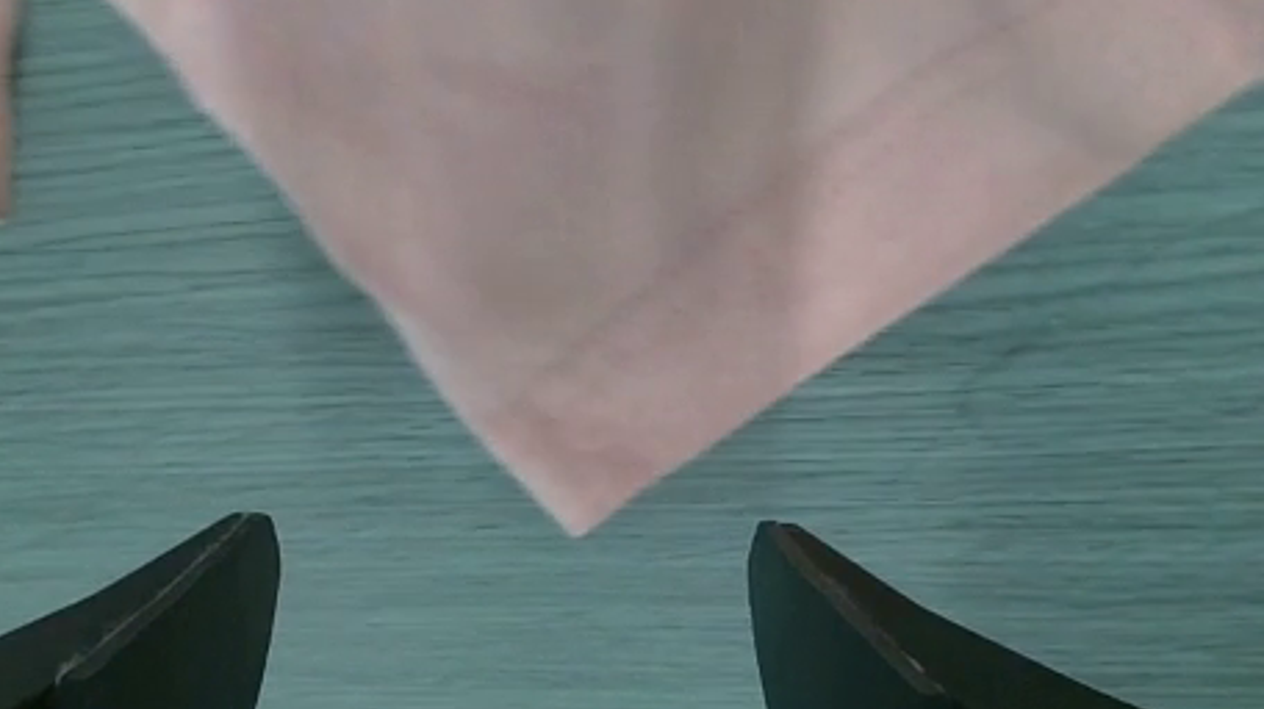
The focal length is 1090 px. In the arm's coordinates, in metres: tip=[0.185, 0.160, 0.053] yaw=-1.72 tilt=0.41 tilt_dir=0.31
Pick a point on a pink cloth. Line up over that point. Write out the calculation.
Pink cloth: at (652, 70)
Going straight down, the gripper lands at: (553, 409)
Error right in the image ≈ 0.013 m
Error up in the image ≈ 0.057 m
Image right, in the arm's axes = (cos(yaw), sin(yaw)) = (cos(-1.72), sin(-1.72)) = (-0.149, -0.989)
Image up, in the arm's axes = (-sin(yaw), cos(yaw)) = (0.989, -0.149)
Move = error right * image right + error up * image up = 0.013 * (-0.149, -0.989) + 0.057 * (0.989, -0.149) = (0.054, -0.021) m
New position = tip + move = (0.185, 0.160) + (0.054, -0.021) = (0.239, 0.139) m
Length of the move = sqrt(0.054^2 + (-0.021)^2) = 0.058 m
Lined up already (within 0.02 m)? 0.058 >= 0.02, so no
